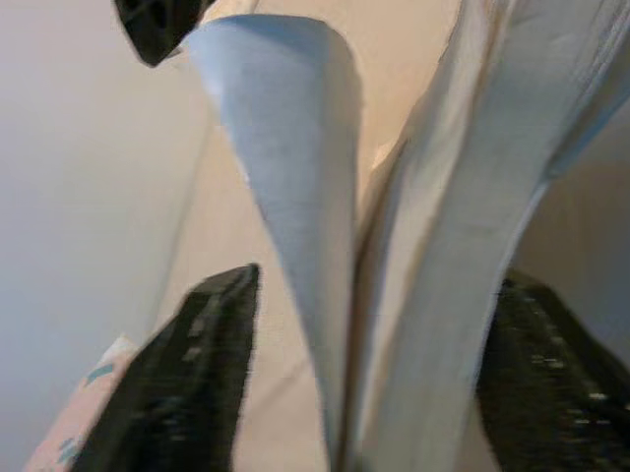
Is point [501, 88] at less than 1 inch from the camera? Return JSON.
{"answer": false}
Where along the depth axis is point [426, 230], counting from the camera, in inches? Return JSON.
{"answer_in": 2.9}
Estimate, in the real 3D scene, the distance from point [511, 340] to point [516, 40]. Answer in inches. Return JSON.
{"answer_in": 2.0}
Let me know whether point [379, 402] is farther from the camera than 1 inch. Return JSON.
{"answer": true}
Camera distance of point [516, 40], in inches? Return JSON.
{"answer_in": 2.7}
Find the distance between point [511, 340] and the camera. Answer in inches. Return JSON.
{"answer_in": 2.8}
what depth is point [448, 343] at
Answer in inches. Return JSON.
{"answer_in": 2.9}
